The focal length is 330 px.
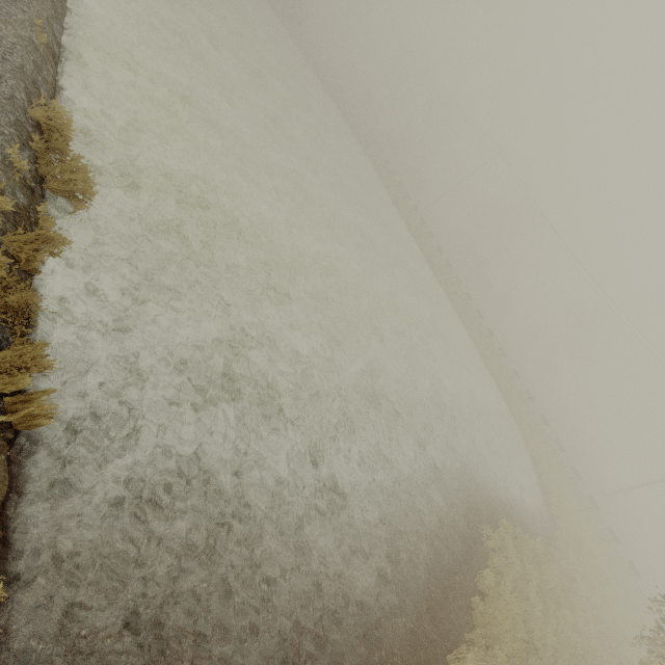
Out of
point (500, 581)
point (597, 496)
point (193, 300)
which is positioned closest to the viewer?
point (193, 300)

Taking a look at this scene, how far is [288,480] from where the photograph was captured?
6047mm

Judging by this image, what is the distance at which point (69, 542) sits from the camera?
138 inches

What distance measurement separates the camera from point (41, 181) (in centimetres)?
523

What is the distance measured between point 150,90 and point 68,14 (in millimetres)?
2273

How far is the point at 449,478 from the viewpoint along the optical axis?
10.8 metres

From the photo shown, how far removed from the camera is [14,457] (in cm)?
346

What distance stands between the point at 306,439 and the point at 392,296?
11.8m

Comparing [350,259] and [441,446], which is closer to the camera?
[441,446]

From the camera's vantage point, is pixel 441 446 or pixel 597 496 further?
pixel 597 496

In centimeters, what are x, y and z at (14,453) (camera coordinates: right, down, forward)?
(-333, 126, 347)

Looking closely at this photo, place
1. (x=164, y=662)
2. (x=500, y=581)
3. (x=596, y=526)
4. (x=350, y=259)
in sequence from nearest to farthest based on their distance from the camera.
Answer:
(x=164, y=662)
(x=500, y=581)
(x=350, y=259)
(x=596, y=526)

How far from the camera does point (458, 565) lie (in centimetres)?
851

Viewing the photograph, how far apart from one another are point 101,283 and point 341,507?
598 centimetres

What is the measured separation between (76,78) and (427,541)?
13.8 meters

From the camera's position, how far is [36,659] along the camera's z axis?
2934 mm

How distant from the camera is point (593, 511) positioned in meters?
24.6

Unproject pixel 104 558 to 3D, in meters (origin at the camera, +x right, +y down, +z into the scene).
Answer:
(-2.49, 2.47, 3.63)

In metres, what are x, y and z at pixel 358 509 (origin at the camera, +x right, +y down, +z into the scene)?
(0.56, 3.72, 6.99)

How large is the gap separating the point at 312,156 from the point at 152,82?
11268mm

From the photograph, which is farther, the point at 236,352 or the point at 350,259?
the point at 350,259
